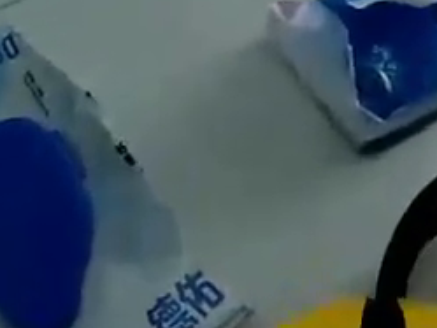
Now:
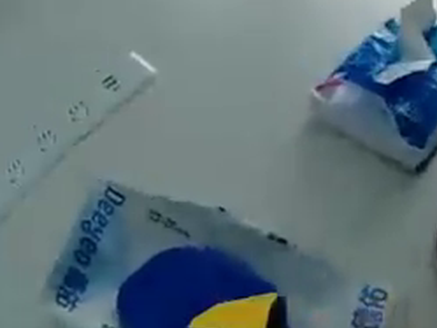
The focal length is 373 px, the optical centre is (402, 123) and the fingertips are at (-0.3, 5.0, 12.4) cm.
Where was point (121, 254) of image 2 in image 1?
out of view
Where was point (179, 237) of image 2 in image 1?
[38, 112]
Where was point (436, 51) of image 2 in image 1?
out of view
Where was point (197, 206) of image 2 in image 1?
[69, 82]
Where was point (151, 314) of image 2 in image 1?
out of view
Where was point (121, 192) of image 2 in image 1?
[18, 45]
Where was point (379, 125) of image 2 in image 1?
[336, 68]
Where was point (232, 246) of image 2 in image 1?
[80, 144]
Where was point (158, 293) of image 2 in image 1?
out of view
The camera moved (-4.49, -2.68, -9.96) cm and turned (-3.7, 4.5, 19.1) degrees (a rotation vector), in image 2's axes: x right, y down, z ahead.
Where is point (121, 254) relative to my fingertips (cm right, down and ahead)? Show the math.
In image 1: out of view, so can't triangulate
Depth by eye: about 19.1 cm
Right of the camera: about -19.3 cm
Down from the camera: about 9.0 cm
From the fingertips = (right, down, depth) - fingertips = (-19.3, 9.0, 19.1) - (-0.3, 5.0, 12.4) = (-19.0, 4.0, 6.7) cm
Between the fingers? no
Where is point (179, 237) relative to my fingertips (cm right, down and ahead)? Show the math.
In image 1: (38, 112)
Lens distortion: too large to triangulate
Depth by eye: about 21.5 cm
Right of the camera: about -15.3 cm
Down from the camera: about 7.8 cm
From the fingertips = (right, down, depth) - fingertips = (-15.3, 7.8, 21.5) - (-0.3, 5.0, 12.4) = (-15.0, 2.8, 9.1) cm
Between the fingers? no
